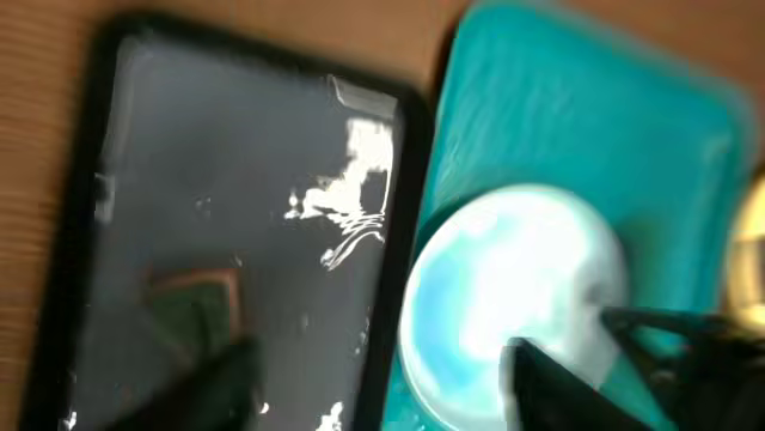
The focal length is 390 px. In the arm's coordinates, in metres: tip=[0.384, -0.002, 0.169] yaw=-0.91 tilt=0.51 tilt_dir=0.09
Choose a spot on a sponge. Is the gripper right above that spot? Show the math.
Sponge: pixel (196, 304)
Where the gripper would land: (308, 259)
Error right in the picture ≈ -0.064 m
Error up in the picture ≈ -0.020 m
Picture right, in the arm's axes = (cos(yaw), sin(yaw)) = (cos(-0.91), sin(-0.91)) = (0.614, -0.790)
Picture up, in the arm's axes = (-sin(yaw), cos(yaw)) = (0.790, 0.614)
Move = error right · picture right + error up · picture up = -0.064 · (0.614, -0.790) + (-0.020) · (0.790, 0.614) = (-0.055, 0.038) m
New position = tip + move = (0.384, -0.002) + (-0.055, 0.038) = (0.329, 0.036) m
Distance to move = √((-0.055)² + 0.038²) = 0.067 m
Lined up (within 0.02 m)? 0.067 ≥ 0.02, so no
